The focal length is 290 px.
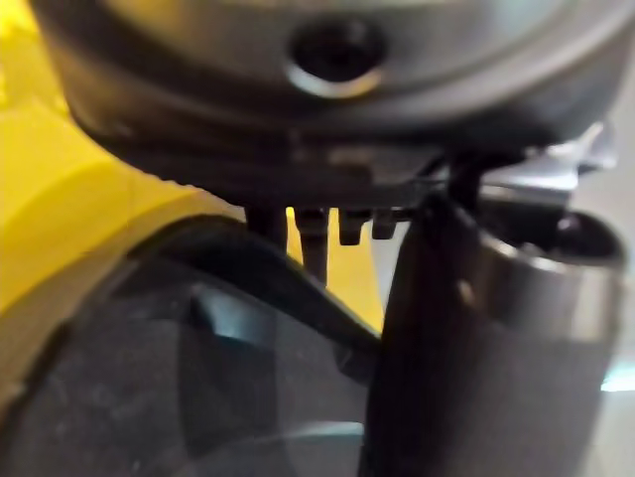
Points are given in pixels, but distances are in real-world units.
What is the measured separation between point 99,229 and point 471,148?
0.12 m

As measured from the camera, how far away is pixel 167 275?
3.53 inches

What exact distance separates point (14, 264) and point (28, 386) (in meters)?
0.05

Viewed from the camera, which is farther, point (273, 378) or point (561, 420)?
point (273, 378)

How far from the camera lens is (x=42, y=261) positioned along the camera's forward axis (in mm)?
95

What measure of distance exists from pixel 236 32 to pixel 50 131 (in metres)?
0.11

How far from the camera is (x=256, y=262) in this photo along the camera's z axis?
0.09 m

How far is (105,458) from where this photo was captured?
68 mm

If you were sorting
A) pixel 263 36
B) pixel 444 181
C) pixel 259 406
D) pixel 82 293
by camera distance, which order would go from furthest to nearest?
pixel 259 406
pixel 82 293
pixel 444 181
pixel 263 36

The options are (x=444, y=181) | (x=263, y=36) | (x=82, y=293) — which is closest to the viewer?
(x=263, y=36)

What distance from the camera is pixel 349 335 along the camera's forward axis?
0.338ft

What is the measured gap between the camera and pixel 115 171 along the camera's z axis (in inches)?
4.22

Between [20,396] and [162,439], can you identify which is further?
[162,439]

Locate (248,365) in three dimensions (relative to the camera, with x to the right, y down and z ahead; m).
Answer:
(-0.029, 0.036, 0.103)

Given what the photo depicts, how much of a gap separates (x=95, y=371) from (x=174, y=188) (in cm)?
7.1

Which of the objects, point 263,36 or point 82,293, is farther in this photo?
point 82,293

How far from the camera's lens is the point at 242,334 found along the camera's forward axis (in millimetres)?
101

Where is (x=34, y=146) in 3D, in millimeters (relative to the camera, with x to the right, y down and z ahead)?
(-98, -38, 97)

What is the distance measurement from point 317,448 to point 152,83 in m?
0.12

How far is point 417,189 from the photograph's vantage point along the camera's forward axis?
61 mm

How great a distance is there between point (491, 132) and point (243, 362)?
0.10 m

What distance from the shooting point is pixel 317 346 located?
10.8 cm

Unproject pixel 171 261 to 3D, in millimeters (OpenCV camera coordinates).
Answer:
(-49, 0, 92)
